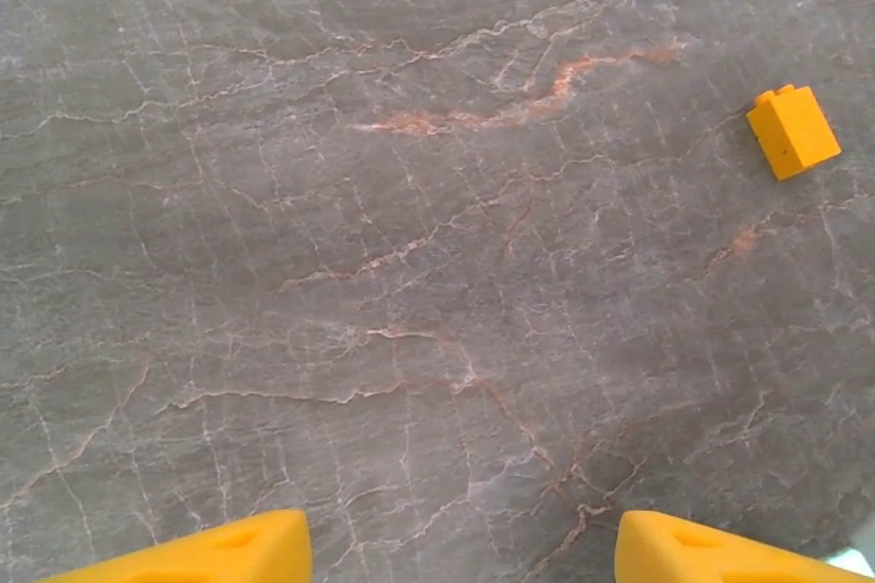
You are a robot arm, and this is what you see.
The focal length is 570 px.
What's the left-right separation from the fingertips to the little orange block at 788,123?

right by 159 mm

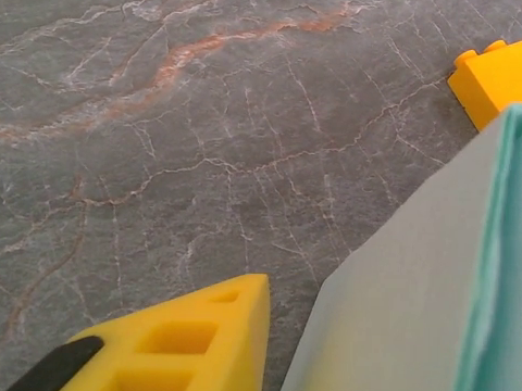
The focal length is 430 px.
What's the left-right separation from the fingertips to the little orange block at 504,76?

right by 69 mm

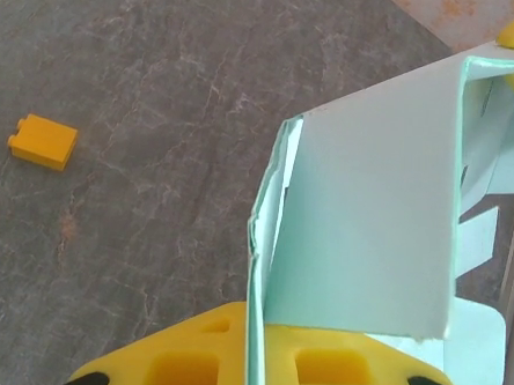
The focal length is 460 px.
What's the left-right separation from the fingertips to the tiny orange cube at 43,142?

left by 161 mm

